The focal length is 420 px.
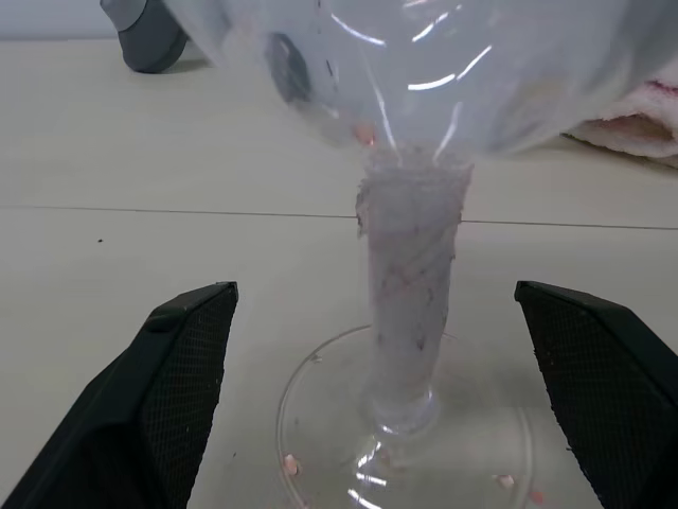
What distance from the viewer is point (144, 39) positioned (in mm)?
369

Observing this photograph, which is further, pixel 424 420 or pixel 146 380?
pixel 424 420

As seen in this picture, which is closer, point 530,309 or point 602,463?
point 602,463

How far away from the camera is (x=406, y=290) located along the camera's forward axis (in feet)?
0.267

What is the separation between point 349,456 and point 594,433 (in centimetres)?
7.0

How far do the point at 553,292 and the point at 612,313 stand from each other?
0.046 ft

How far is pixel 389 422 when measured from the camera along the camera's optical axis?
0.124 meters

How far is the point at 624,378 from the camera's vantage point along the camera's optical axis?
0.066 meters

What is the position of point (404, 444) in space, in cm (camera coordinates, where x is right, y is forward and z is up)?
(1.9, 12.2, -5.5)

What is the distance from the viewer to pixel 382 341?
0.308 ft

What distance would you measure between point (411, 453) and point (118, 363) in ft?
0.288

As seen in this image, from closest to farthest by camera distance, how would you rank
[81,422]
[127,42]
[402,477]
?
[81,422] < [402,477] < [127,42]

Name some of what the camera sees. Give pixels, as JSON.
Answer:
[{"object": "upright wine glass", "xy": [408, 277]}]

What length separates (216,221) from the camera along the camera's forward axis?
0.707ft

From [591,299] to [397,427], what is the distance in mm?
67

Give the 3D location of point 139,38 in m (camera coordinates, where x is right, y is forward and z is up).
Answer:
(-0.178, 0.369, 0.194)

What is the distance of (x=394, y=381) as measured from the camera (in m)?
0.107

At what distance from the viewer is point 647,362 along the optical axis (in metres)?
0.064
